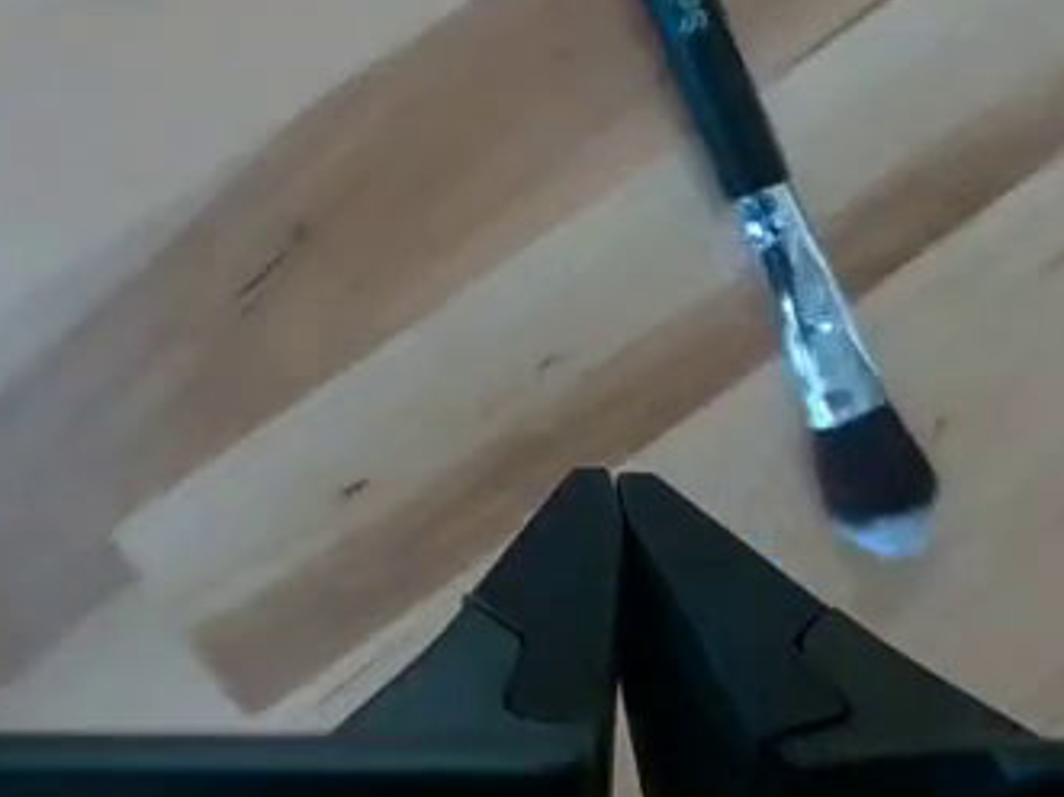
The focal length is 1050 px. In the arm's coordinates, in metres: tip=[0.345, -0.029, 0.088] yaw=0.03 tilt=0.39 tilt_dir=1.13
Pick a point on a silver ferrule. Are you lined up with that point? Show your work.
Silver ferrule: pixel (808, 313)
Going straight down, the gripper lands at: (506, 451)
Error right in the picture ~ 0.057 m
Error up in the picture ~ 0.025 m
Picture right, in the arm's axes = (cos(yaw), sin(yaw)) = (cos(0.03), sin(0.03)) = (1.000, 0.030)
Picture up, in the arm's axes = (-sin(yaw), cos(yaw)) = (-0.030, 1.000)
Move = error right * picture right + error up * picture up = 0.057 * (1.000, 0.030) + 0.025 * (-0.030, 1.000) = (0.056, 0.027) m
Target = tip + move = (0.345, -0.029) + (0.056, 0.027) = (0.401, -0.002) m
Length of the move = sqrt(0.056**2 + 0.027**2) = 0.062 m
Lined up (within 0.02 m)? 0.062 >= 0.02, so no
